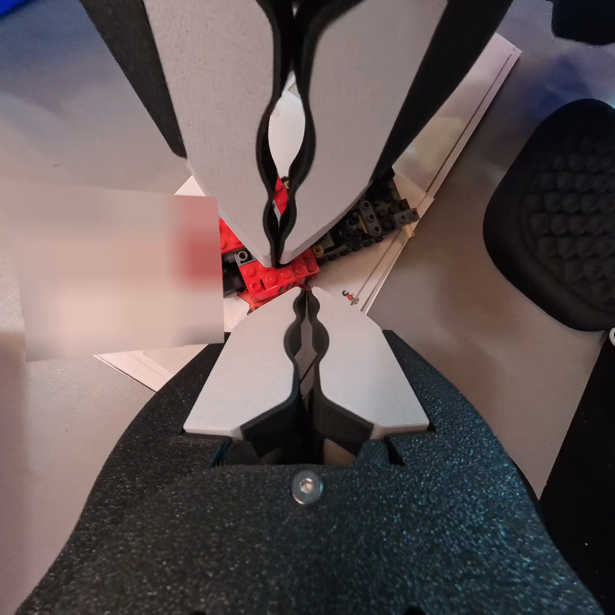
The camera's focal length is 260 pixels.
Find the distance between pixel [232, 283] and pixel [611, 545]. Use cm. 23.2 cm
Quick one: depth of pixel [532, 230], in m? 0.169 m
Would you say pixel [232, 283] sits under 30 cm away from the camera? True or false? true
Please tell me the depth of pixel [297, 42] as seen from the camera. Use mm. 64 mm
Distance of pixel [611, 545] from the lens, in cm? 12.9 cm
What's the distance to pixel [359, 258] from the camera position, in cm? 16.3 cm
